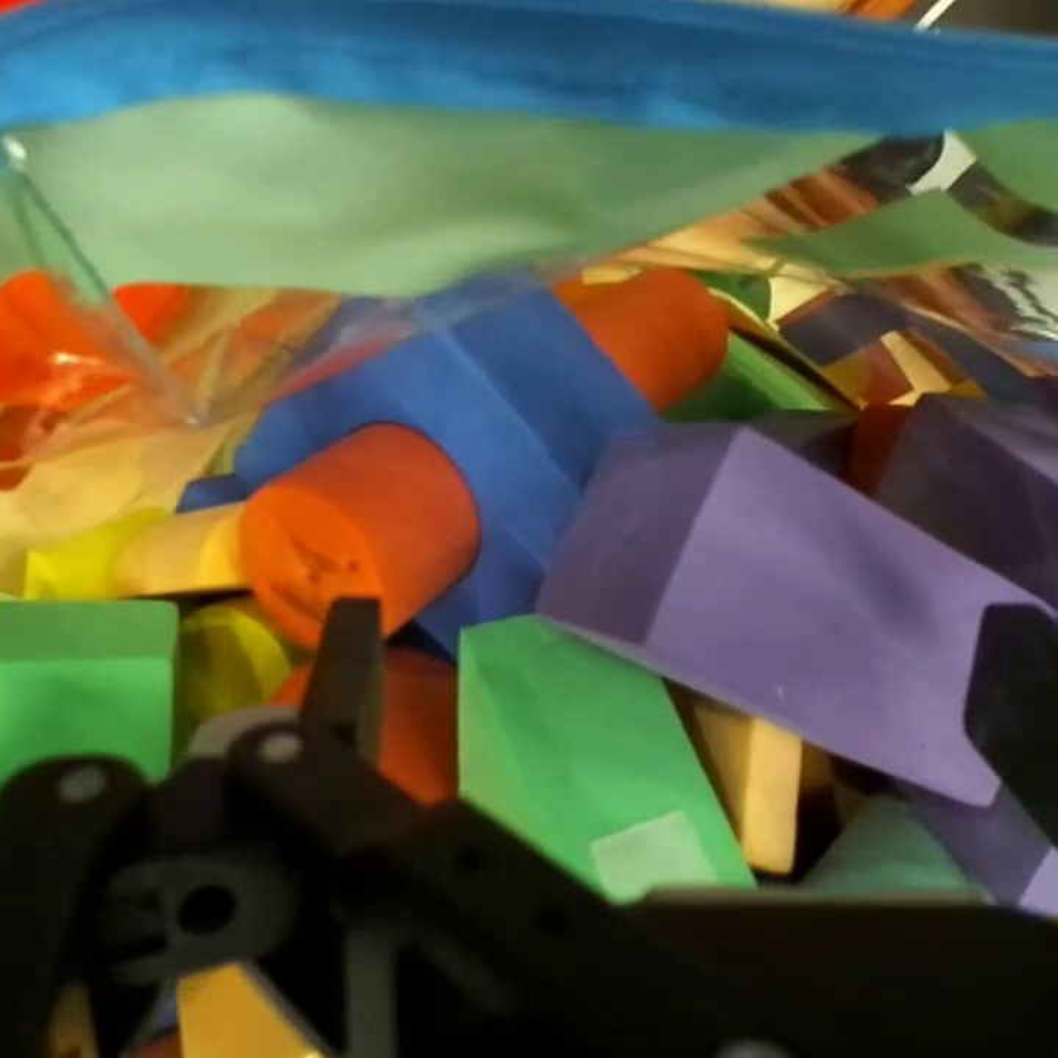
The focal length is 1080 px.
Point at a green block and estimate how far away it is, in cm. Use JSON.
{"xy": [570, 720], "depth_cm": 19.0}
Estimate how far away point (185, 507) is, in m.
0.258
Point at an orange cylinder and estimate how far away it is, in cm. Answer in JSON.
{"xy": [410, 501], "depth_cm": 20.2}
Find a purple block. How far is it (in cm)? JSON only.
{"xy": [789, 587], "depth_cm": 16.7}
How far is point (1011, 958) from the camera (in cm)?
8.9
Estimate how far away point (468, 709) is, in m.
0.193
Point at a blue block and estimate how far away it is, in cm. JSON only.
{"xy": [495, 398], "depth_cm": 19.7}
